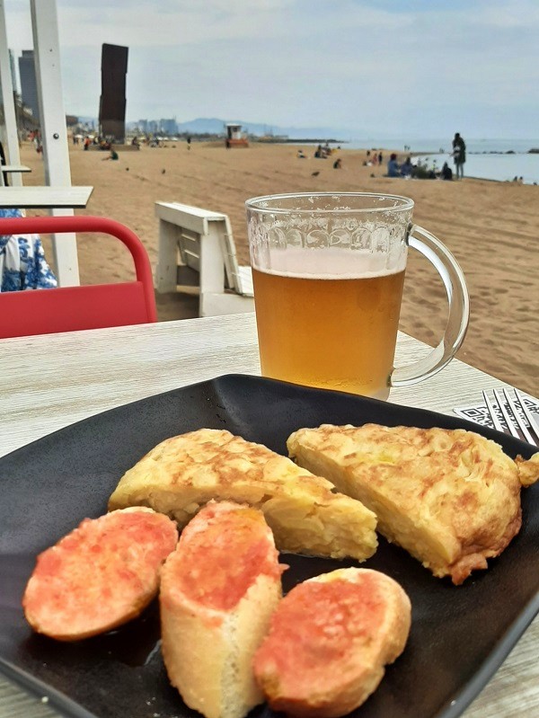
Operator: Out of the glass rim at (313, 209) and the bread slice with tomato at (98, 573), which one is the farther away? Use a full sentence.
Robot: Of the glass rim at (313, 209) and the bread slice with tomato at (98, 573), the one sitting further away is the glass rim.
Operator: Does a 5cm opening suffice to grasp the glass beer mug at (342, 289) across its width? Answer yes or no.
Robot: No
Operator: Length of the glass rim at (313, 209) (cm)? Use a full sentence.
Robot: The estimate for the length of the glass rim at (313, 209) is 8.6cm.
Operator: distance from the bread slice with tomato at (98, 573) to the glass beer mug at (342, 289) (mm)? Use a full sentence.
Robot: The distance separating the bread slice with tomato at (98, 573) and the glass beer mug at (342, 289) is roughly 208mm.
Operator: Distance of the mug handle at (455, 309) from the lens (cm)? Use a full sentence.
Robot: From where the picture was taken, the mug handle at (455, 309) is about 53.1cm away.
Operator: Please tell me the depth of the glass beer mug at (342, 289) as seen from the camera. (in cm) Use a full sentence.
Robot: Seen from the camera, the glass beer mug at (342, 289) lies at a depth of 50.8cm.
